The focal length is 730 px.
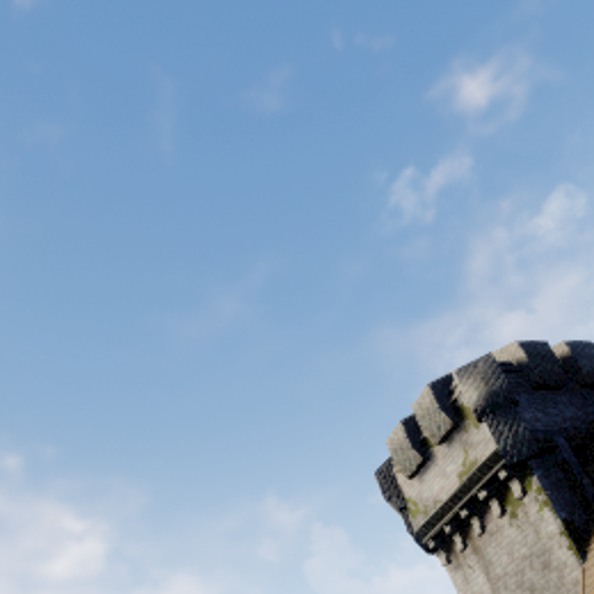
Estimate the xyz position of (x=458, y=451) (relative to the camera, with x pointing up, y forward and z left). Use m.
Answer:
(-5.53, 24.53, -5.53)

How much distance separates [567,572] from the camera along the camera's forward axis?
20516 millimetres

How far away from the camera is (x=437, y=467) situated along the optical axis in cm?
2545

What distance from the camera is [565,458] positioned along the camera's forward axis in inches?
888

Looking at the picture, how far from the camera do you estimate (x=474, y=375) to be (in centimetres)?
2392

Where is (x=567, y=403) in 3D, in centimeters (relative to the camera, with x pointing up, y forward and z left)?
(-386, 2446, -910)

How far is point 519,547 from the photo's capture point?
73.2ft

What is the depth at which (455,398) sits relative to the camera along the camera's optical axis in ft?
81.3

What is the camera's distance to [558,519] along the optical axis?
21.1m

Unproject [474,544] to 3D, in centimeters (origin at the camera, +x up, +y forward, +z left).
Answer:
(-880, 2421, -618)

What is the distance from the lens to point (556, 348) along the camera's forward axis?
86.6 ft

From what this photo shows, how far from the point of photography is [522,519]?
2236 cm
